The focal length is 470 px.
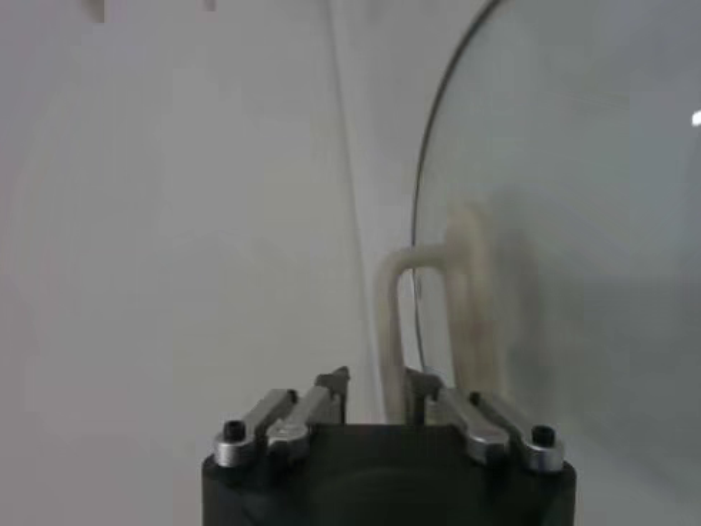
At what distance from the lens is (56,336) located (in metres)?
0.485

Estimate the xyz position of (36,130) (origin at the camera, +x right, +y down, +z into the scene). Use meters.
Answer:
(-0.328, -0.138, 0.492)

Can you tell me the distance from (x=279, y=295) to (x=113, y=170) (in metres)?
0.220

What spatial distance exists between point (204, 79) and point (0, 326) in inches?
13.13

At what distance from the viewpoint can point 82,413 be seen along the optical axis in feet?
1.595

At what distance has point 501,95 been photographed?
0.216 meters

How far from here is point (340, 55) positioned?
0.501 metres

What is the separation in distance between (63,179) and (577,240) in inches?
19.93

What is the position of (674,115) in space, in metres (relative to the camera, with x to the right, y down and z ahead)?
(0.094, -0.043, 0.133)

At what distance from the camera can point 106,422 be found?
49.0 centimetres

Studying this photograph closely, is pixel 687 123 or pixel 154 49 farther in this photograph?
pixel 154 49

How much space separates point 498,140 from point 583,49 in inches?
2.52

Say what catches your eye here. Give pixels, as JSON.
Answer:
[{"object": "cream-white handle", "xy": [391, 302]}]

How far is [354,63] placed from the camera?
45.1 cm

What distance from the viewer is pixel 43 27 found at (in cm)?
49.7

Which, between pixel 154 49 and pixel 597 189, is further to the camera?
pixel 154 49

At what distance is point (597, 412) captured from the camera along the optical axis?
0.589 ft

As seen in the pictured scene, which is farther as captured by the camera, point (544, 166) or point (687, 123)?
point (544, 166)
